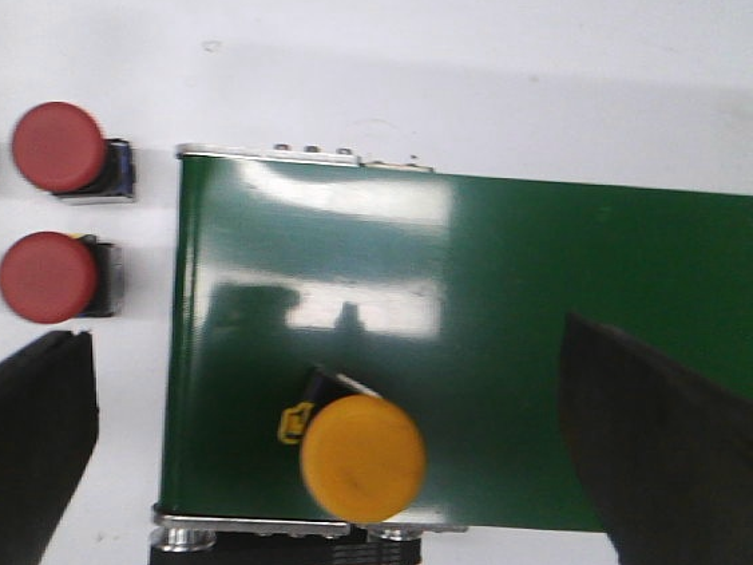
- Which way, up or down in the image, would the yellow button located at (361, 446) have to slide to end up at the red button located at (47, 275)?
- Up
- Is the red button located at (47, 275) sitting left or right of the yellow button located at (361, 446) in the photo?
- Left
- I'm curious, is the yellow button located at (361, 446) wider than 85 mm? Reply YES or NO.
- NO
